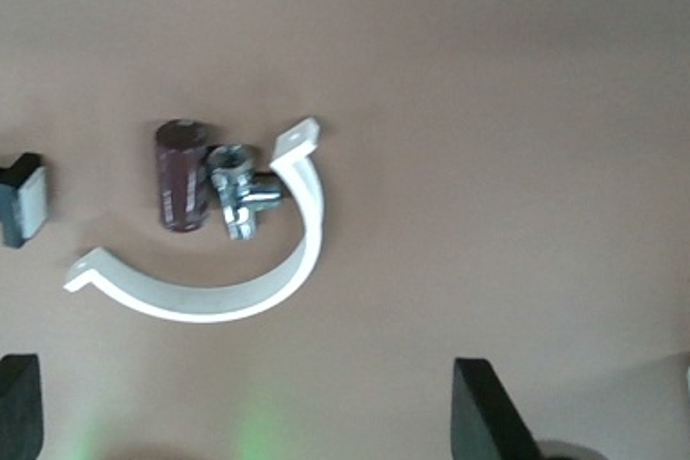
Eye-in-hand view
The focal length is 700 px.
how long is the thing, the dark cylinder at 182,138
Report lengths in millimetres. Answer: About 66 millimetres
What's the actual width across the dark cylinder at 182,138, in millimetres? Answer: About 27 millimetres
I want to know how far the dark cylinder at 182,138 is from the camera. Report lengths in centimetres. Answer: About 38.4 centimetres
